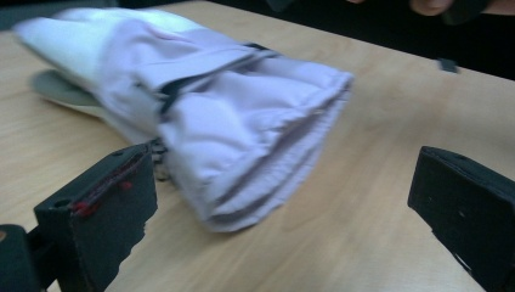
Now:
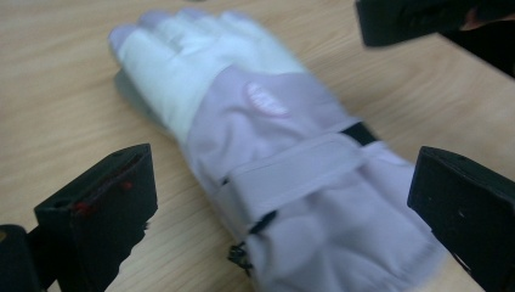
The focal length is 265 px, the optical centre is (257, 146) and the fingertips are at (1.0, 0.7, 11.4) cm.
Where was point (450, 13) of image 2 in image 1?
out of view
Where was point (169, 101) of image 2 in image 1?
[74, 52]
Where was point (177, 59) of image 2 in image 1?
[82, 23]
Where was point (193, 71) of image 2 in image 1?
[98, 28]
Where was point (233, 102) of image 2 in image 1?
[137, 34]
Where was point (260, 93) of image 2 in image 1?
[161, 28]
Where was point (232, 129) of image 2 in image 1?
[139, 56]
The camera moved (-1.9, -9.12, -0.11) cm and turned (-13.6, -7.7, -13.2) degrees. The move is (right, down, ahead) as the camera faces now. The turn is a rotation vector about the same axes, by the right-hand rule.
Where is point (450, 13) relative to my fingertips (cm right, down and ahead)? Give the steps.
In image 1: out of view, so can't triangulate
Depth ~ 10.8 cm
Right of the camera = (x - centre x) * depth / focal length = (450 - 257) * 10.8 / 265 = 7.9 cm
Down from the camera = (y - centre y) * depth / focal length = (13 - 146) * 10.8 / 265 = -5.4 cm
From the fingertips = (right, down, depth) - fingertips = (7.9, -5.4, 10.8) - (1.0, 0.7, 11.4) = (6.9, -6.1, -0.6) cm
Would closing now pinch that exact spot? no
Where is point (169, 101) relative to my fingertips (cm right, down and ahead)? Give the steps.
In image 1: (74, 52)
Lens distortion: small
With the camera's turn undone = (74, 52) rotated by (13.6, 7.7, 13.2) degrees = (136, -55)
Disparity in y = -55 - 101 = -156 px
Pixels from centre = -55 - 146 = -201 px
Depth = (focal length * move down - pixels from centre * move ahead) / disparity = (265 * (-9.12) - (-201) * (-0.11)) / (-156) = (-2416.8 - 22.11) / (-156) = -2438.91 / (-156) = 15.6 cm
Right of the camera = (x - centre x) * depth / focal length = (169 - 257) * 15.6 / 265 = -5.2 cm
Down from the camera = (y - centre y) * depth / focal length = (101 - 146) * 15.6 / 265 = -2.6 cm
From the fingertips = (right, down, depth) - fingertips = (-5.2, -2.6, 15.6) - (1.0, 0.7, 11.4) = (-6.2, -3.3, 4.2) cm
Would closing now pinch that exact spot? no
